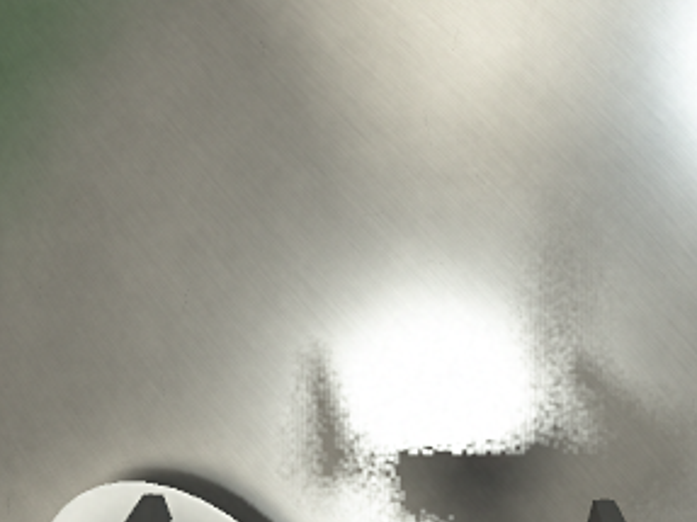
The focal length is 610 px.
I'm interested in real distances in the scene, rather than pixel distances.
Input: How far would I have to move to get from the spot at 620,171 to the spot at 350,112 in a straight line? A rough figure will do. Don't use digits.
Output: Five inches
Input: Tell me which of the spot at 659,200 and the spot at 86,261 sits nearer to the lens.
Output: The spot at 659,200
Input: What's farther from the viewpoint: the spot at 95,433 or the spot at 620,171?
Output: The spot at 95,433
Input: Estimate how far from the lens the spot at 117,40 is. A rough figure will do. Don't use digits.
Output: Twelve inches
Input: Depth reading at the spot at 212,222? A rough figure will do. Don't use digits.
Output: Eleven inches
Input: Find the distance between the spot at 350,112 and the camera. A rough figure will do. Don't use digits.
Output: Eleven inches
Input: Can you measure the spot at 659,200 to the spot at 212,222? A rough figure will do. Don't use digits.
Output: Eight inches
